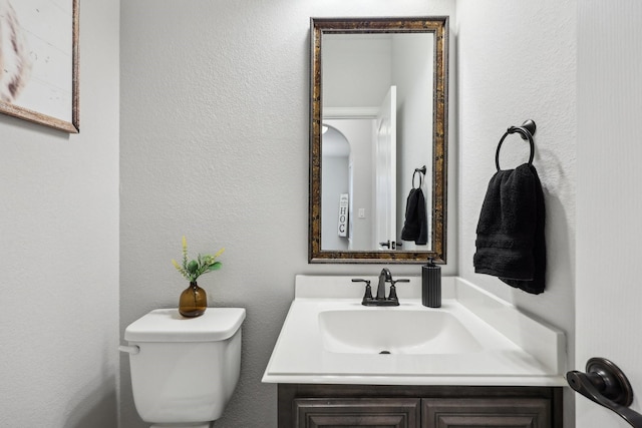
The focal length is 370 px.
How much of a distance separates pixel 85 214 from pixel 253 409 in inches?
41.5

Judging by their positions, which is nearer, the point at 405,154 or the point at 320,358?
the point at 320,358

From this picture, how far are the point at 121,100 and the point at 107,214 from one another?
1.65 feet

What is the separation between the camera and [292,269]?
1.61m

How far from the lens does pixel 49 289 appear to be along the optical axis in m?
1.22

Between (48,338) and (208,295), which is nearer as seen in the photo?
(48,338)

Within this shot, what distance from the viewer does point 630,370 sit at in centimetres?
46

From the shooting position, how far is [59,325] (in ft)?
4.14

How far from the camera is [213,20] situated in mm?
1609

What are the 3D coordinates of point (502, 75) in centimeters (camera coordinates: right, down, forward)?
(57, -44, 117)

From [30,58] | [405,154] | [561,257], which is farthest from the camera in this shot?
[405,154]

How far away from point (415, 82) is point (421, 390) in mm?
1213

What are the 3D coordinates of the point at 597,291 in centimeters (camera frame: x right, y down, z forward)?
(39, 11, 53)

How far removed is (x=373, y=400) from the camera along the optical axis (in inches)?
34.7

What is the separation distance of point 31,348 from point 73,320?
0.64ft

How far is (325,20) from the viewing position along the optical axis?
1580 millimetres

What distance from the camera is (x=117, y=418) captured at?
1637 mm

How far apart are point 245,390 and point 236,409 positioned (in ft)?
0.29

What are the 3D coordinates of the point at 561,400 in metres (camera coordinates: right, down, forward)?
(0.56, 0.44, 0.86)

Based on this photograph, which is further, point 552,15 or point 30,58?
point 30,58

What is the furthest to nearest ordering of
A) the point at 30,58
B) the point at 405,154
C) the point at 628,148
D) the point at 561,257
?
the point at 405,154 > the point at 30,58 > the point at 561,257 > the point at 628,148

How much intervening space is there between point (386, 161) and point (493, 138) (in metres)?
0.44

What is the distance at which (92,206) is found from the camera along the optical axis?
1443 mm
